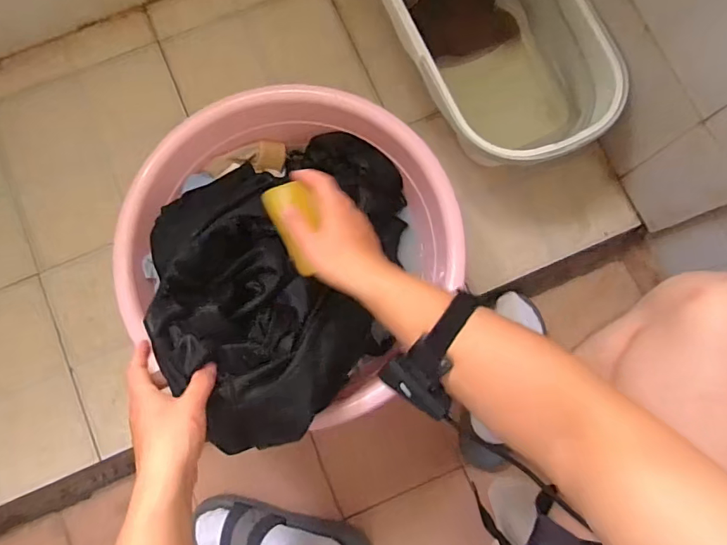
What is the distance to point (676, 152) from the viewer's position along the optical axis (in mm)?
640

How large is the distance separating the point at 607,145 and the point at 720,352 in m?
0.488

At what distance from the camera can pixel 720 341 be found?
37.2cm

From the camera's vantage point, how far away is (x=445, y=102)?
65.2cm

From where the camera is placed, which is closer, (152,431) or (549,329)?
(152,431)

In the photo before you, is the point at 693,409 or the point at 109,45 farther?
the point at 109,45

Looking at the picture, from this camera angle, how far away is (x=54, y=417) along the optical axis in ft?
2.342

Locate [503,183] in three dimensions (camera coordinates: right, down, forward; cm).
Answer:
(22.7, -14.4, 78.3)

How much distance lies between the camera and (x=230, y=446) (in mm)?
484

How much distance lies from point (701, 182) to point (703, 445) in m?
0.394

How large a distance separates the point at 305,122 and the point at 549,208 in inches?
15.93

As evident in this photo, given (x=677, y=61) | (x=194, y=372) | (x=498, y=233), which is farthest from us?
(x=498, y=233)

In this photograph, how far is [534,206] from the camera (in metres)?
0.769

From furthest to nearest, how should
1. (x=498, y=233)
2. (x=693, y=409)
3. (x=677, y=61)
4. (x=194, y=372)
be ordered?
(x=498, y=233) → (x=677, y=61) → (x=194, y=372) → (x=693, y=409)

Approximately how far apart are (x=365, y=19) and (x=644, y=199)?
0.544 metres

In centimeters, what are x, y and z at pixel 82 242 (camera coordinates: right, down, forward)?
(-44.1, -4.7, 76.0)

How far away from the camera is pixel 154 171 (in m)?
0.582

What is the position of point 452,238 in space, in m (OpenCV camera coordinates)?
(0.110, -0.042, 0.597)

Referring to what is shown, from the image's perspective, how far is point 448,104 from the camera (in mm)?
649

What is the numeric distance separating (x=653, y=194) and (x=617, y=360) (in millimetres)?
370

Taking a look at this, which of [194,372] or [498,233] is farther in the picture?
[498,233]

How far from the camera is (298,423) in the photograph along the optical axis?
478 millimetres

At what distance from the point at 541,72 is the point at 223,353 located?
63.0cm
